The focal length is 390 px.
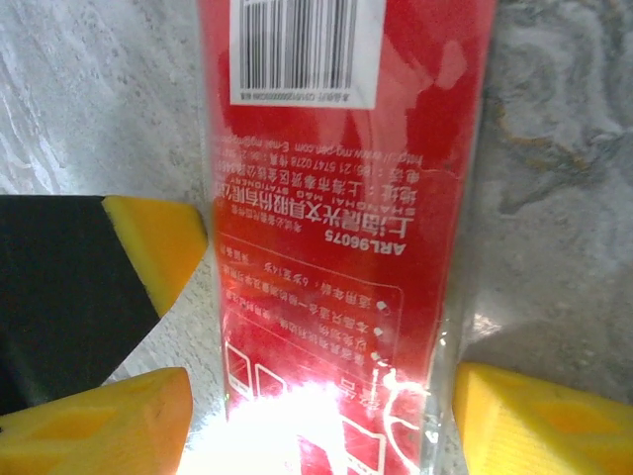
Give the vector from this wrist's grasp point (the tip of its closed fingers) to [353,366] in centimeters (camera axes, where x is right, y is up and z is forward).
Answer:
(0.8, 0.3, 0.3)

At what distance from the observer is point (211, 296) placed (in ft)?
0.472

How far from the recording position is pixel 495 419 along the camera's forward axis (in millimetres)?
73

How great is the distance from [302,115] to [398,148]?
0.94 inches

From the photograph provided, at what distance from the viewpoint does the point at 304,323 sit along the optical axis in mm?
102

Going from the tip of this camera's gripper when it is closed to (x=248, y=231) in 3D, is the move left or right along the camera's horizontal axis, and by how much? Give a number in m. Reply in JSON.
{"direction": "left", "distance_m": 0.020}

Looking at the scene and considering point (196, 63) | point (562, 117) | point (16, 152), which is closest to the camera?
point (562, 117)

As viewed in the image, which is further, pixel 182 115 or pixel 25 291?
pixel 182 115

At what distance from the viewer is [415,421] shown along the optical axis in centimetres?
9.3

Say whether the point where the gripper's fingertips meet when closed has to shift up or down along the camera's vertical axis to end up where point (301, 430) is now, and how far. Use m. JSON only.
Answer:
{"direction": "down", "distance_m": 0.022}

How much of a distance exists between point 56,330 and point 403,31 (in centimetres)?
9.9

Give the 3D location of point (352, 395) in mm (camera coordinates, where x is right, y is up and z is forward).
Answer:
(9, -40, 99)

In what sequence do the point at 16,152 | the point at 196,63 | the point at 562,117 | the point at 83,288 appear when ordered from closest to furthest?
1. the point at 562,117
2. the point at 83,288
3. the point at 196,63
4. the point at 16,152

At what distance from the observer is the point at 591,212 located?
71 millimetres

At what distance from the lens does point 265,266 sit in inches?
4.14

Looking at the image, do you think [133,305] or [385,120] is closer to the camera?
[385,120]

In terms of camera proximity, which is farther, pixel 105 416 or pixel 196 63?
pixel 196 63

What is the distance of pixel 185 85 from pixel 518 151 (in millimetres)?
99

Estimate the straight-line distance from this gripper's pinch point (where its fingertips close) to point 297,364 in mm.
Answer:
16

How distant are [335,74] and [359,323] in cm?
5.6

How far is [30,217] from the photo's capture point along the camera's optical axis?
0.291 ft

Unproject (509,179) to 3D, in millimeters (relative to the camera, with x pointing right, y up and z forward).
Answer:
(38, 12, 77)

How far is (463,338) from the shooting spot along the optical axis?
3.60 inches

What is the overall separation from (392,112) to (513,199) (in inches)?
1.19

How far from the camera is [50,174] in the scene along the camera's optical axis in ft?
0.637

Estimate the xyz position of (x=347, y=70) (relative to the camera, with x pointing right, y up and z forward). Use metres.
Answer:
(0.006, 0.034, 0.078)
